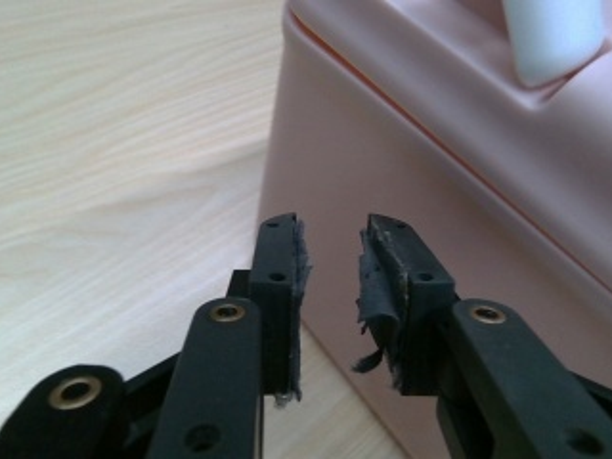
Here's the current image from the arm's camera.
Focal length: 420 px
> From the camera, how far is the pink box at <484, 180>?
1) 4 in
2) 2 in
1
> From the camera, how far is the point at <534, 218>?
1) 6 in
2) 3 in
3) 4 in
3
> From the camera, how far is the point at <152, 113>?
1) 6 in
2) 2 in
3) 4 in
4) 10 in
4
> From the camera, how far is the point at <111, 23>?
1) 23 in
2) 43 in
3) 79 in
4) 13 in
4
